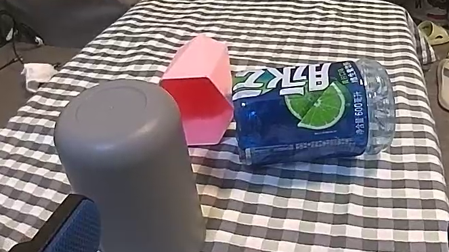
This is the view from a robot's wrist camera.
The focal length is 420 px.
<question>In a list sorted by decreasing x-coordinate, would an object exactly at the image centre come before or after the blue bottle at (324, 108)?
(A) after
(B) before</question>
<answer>A</answer>
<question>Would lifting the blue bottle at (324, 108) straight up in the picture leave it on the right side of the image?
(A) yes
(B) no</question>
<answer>A</answer>
